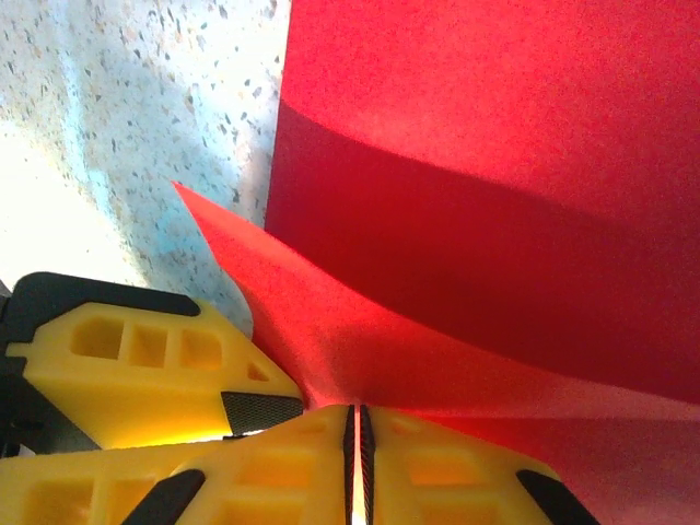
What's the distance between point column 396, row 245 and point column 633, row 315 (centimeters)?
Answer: 3.8 cm
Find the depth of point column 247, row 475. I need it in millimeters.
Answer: 67 mm
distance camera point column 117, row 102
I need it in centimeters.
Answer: 12.5 cm
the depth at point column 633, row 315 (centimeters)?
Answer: 6.0 cm
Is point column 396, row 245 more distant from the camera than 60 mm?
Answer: yes
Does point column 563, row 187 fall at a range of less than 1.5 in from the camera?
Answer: no
